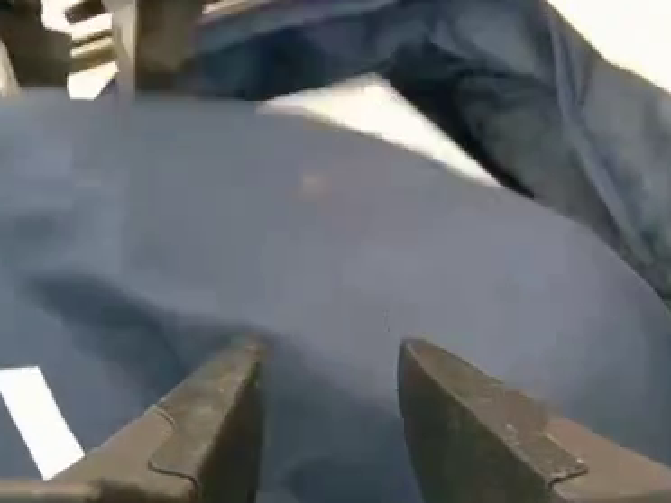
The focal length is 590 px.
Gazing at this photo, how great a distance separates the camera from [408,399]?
0.099m

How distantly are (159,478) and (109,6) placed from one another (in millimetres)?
232

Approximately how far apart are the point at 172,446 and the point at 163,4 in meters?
0.227

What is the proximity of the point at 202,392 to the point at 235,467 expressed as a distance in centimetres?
1.1

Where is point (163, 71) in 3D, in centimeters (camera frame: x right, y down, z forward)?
(-7.7, -8.0, 25.4)

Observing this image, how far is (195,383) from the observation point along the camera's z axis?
0.080 metres

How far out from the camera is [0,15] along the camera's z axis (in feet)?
0.870

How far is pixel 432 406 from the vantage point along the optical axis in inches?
3.46

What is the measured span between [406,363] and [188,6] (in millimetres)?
212

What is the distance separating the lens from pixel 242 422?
0.078m

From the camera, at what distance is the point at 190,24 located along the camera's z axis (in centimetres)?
25.7

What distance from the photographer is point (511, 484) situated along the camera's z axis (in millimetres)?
67

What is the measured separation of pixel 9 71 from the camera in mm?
267

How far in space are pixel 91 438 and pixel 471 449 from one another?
0.348 feet

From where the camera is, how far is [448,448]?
8.3 cm

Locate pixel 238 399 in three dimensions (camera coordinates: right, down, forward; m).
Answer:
(-0.013, 0.020, 0.076)

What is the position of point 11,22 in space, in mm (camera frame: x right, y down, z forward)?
(-158, -112, 270)
